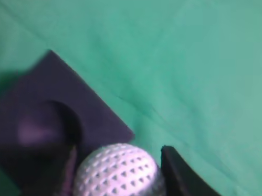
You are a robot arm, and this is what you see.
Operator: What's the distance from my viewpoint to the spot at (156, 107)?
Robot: 261 mm
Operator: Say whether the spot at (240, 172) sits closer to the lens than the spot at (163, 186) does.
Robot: No
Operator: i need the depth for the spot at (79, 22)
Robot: 269 mm
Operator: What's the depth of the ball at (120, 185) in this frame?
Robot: 93 mm
